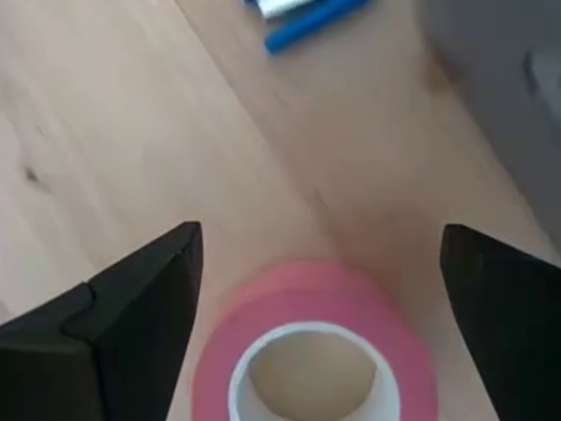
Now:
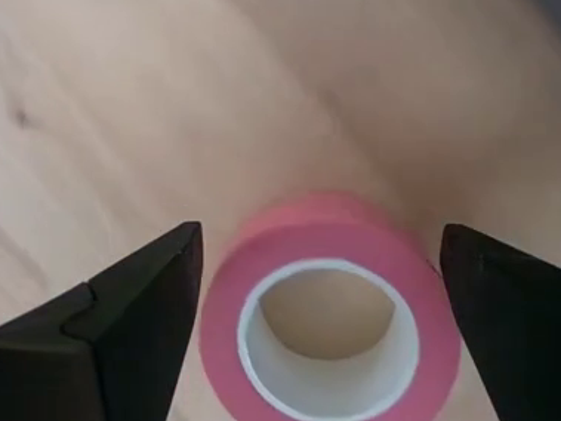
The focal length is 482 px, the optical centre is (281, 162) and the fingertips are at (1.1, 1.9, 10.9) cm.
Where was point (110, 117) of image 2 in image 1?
[114, 186]
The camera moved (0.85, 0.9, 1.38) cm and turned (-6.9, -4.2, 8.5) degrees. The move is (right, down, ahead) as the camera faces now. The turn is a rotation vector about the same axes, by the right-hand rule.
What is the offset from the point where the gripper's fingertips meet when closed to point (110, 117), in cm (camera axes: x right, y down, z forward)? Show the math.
In image 1: (114, 186)
Lens distortion: small
Corrected for the turn = (114, 186) rotated by (6.9, 4.2, -8.5) degrees = (154, 149)
Parallax in x = 154 - 110 = 44 px
Pixels from centre = 154 - 281 = -127 px
Depth = (focal length * move right - pixels from centre * move ahead) / parallax = (482 * 0.85 - (-127) * 1.38) / 44 = (409.7 - (-175.26)) / 44 = 584.96 / 44 = 13.3 cm
Right of the camera = (x - centre x) * depth / focal length = (110 - 281) * 13.3 / 482 = -4.7 cm
Down from the camera = (y - centre y) * depth / focal length = (117 - 162) * 13.3 / 482 = -1.2 cm
Offset = (right, down, depth) - fingertips = (-4.7, -1.2, 13.3) - (1.1, 1.9, 10.9) = (-5.8, -3.1, 2.4) cm
Between the fingers? no
